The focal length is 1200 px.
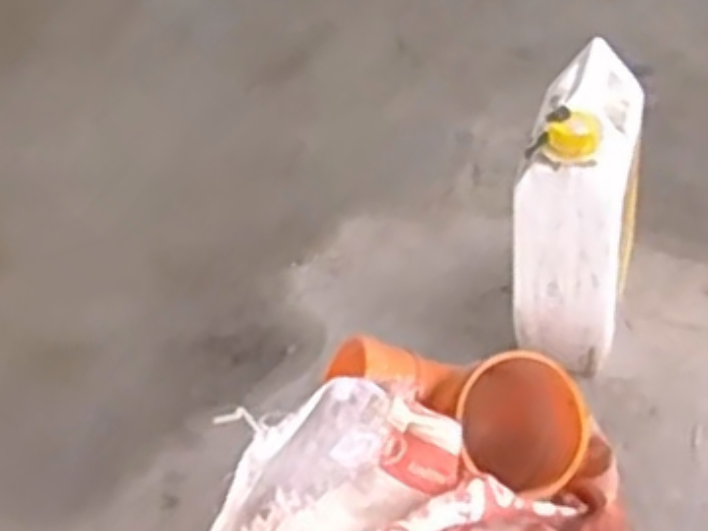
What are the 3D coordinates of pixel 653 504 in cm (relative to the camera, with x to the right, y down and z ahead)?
(25.4, 20.4, 99.9)

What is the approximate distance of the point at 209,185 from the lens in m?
1.514

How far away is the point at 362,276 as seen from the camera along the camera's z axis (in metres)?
1.283

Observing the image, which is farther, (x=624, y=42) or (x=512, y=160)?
(x=624, y=42)

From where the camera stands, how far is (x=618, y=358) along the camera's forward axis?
115.6 cm

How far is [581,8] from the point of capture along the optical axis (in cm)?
166.9

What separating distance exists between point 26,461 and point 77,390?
0.239ft

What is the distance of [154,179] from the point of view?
150.2cm

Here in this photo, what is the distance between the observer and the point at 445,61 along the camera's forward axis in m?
1.646

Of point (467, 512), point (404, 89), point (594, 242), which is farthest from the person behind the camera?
point (404, 89)

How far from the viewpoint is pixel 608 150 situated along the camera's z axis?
106.7 centimetres

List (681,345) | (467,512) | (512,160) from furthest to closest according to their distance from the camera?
(512,160) → (681,345) → (467,512)

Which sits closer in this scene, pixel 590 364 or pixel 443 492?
pixel 443 492

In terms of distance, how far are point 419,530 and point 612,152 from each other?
15.66 inches

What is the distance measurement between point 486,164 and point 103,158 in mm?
453

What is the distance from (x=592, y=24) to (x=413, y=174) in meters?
0.381

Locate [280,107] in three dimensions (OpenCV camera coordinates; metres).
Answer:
(-0.093, -0.207, 1.596)

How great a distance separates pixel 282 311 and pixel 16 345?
0.242 meters

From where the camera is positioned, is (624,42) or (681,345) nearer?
(681,345)

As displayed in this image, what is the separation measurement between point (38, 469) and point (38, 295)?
18.1 centimetres

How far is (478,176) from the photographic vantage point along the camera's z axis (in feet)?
4.677

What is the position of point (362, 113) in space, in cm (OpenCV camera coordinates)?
(1.3, -20.2, 159.9)

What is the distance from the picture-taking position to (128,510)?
109.1cm
